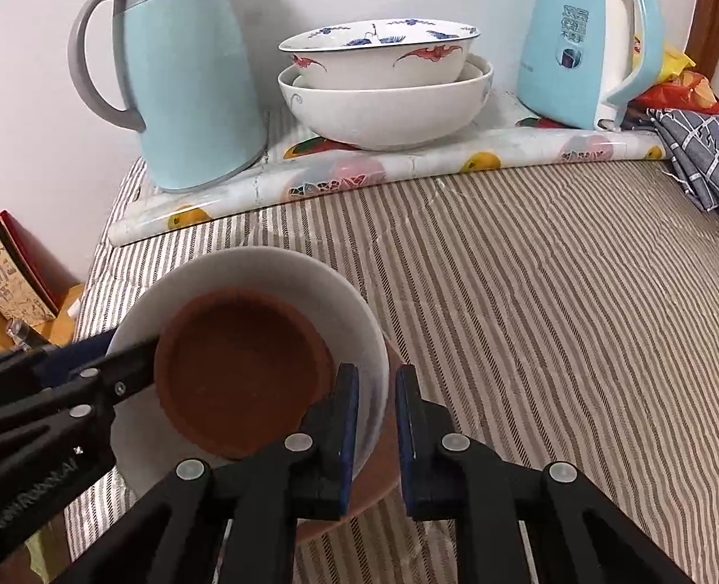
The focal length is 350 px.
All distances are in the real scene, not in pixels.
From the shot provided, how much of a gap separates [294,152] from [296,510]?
0.315 m

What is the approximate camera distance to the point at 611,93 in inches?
9.81

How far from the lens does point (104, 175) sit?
373 mm

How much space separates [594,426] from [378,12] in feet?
1.431

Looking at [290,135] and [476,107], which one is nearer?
[476,107]

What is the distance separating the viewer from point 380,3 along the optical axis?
29.3 centimetres

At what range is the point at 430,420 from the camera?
0.088m

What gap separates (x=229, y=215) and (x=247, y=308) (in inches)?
6.88

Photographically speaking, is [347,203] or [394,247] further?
[347,203]

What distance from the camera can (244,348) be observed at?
0.128 meters

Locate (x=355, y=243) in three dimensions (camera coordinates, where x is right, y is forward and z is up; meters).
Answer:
(-0.003, 0.248, 0.035)

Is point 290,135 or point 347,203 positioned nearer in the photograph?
point 347,203

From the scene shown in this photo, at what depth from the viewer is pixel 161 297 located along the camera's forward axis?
0.440 ft

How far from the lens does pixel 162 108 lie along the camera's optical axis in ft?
0.732

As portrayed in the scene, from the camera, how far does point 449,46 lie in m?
0.203

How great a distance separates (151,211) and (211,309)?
19.4 cm

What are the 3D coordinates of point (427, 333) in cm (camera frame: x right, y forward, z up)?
(4.0, 20.5, -2.5)

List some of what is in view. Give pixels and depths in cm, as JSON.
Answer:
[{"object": "rolled fruit-print plastic sheet", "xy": [370, 177], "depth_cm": 26.3}, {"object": "bowl", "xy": [267, 268], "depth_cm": 13.7}, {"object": "stacked bowls", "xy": [387, 109], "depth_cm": 22.5}, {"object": "striped tablecloth", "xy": [569, 308], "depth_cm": 20.4}]
